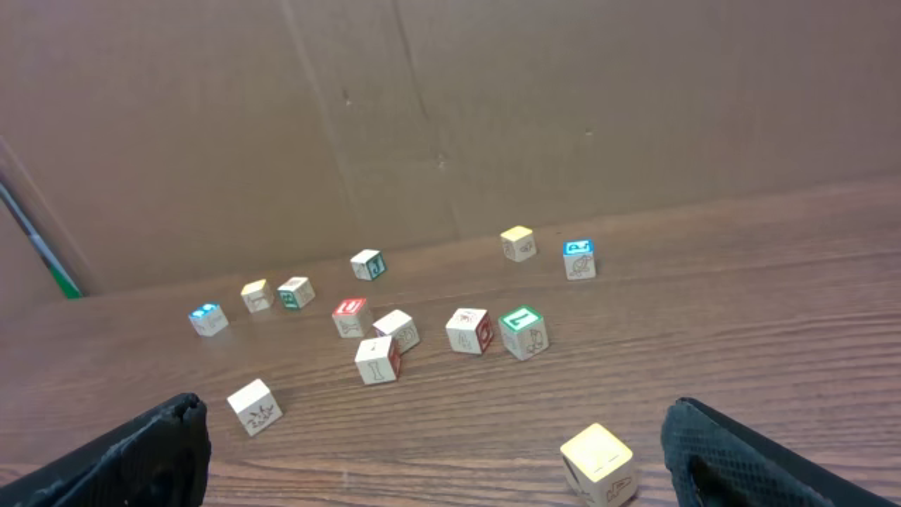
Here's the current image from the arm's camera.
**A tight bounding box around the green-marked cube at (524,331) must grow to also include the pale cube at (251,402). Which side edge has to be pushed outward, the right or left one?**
left

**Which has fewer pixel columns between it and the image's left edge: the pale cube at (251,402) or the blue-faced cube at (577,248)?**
the pale cube

